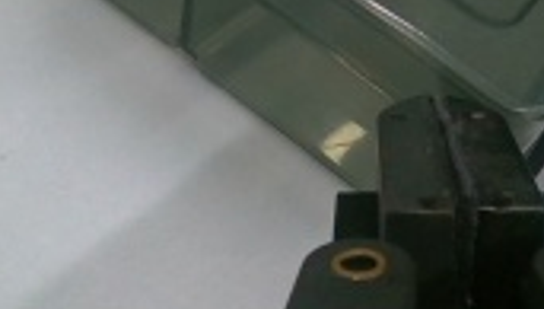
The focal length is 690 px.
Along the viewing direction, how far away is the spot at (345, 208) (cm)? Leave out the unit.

8.7

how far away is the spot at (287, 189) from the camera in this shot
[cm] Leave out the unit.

13.6

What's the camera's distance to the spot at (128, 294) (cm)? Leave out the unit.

12.0

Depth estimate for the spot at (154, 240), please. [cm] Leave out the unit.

12.6

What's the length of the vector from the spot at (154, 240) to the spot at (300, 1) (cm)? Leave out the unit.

4.9

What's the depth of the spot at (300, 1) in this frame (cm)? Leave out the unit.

11.1

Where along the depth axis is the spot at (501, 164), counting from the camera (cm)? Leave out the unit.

7.9

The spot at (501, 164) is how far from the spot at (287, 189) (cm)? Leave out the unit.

6.3

